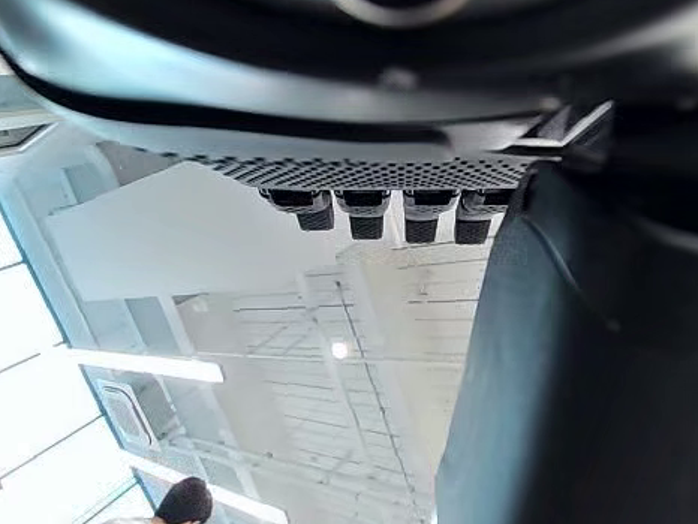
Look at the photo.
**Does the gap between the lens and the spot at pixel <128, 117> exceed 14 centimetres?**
No

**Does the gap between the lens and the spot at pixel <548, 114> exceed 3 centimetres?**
Yes

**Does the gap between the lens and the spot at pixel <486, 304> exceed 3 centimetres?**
Yes

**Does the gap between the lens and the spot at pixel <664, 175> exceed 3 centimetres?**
Yes

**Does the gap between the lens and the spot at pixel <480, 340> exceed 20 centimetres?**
No

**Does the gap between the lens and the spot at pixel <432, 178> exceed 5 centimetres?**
Yes

